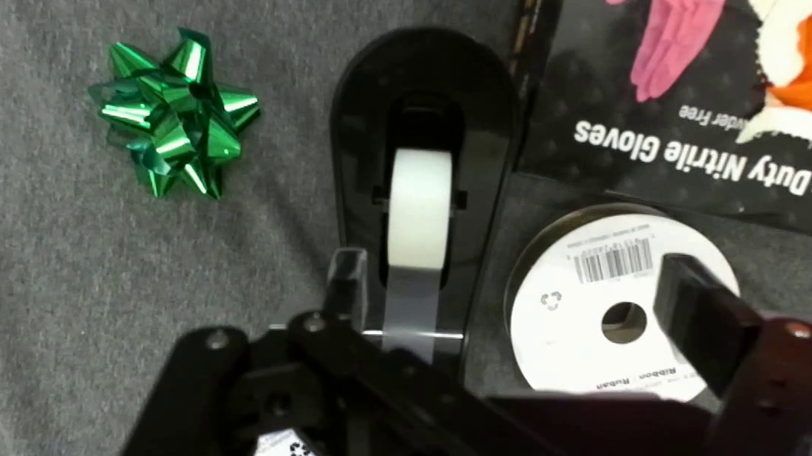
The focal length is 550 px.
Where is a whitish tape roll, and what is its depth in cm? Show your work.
Pixel: (422, 176)
Edges: (387, 252), (444, 257)
Size in pixels = √((444 − 387)² + (257 − 252)²) = 57 px
True size ≈ 2.0 cm
Distance = focal length × true size ÷ size in pixels = 550 × 2.0 ÷ 57 = 19.3 cm
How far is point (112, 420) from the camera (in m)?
0.272
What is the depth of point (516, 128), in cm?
17.7
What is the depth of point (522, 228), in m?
0.248
